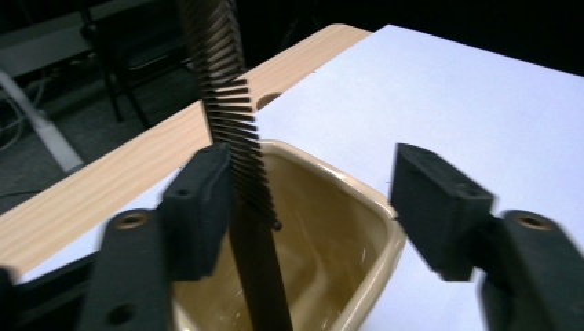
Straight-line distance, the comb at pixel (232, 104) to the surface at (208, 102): one centimetre.
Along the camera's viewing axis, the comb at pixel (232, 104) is ten centimetres out.
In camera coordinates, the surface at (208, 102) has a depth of eleven centimetres.
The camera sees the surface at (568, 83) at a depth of thirty-five centimetres.
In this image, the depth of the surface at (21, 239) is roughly twenty-six centimetres.
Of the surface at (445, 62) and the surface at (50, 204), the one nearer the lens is the surface at (50, 204).
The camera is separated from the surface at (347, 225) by fourteen centimetres.
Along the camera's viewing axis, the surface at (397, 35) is forty-five centimetres out.
